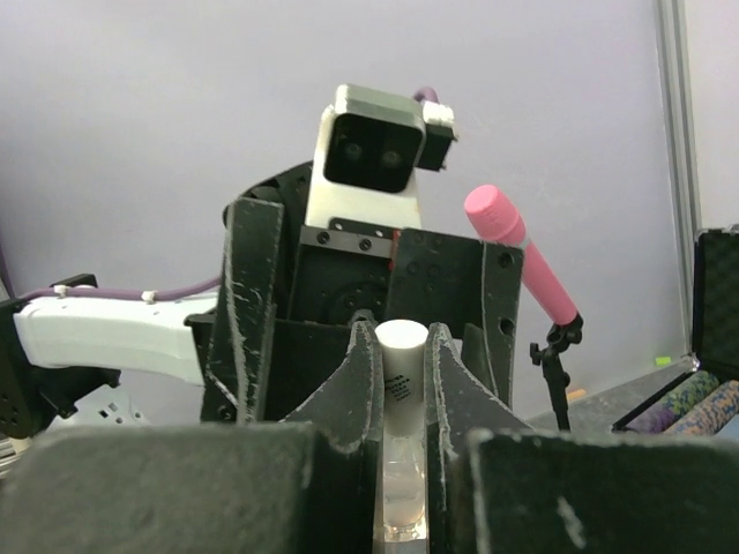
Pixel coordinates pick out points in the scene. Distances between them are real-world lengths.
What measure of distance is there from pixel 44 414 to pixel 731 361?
82.1 cm

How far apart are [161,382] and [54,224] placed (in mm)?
251

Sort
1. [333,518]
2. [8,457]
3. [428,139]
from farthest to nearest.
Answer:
[8,457] → [428,139] → [333,518]

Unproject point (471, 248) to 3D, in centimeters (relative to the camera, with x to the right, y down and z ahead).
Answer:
(5.0, -1.4, 24.0)

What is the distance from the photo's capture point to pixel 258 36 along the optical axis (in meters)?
0.660

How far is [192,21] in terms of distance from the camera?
0.647m

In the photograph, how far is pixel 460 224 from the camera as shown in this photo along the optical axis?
2.487 ft

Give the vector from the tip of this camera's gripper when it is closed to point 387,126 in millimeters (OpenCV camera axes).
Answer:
(-3, -84, 72)

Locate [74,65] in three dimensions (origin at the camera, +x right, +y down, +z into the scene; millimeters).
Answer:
(-358, -259, 640)

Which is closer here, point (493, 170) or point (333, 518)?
point (333, 518)

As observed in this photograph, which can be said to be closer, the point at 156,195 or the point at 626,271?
the point at 156,195

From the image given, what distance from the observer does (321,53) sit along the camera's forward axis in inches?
26.61

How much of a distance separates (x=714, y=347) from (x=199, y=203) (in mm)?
760

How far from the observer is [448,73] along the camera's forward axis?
0.706 metres

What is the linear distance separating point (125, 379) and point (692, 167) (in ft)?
3.046

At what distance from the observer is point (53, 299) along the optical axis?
0.434m

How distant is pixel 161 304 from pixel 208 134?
1.162 ft

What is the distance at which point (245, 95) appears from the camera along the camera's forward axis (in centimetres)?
67.3

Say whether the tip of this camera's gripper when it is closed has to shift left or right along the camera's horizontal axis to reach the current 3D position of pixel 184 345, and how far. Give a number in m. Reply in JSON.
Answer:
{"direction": "left", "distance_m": 0.142}

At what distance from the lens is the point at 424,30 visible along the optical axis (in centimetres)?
68.8

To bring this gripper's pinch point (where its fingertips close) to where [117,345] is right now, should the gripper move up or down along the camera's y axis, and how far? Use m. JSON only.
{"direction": "down", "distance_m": 0.036}

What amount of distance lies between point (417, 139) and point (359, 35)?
0.525 m

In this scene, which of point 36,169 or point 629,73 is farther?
point 629,73

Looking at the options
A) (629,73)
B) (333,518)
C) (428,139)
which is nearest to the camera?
(333,518)

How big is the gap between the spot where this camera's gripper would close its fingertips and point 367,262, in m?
0.102

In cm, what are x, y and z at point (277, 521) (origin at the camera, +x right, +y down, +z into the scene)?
(-0.6, 1.5, 3.1)

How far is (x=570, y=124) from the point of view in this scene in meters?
0.751
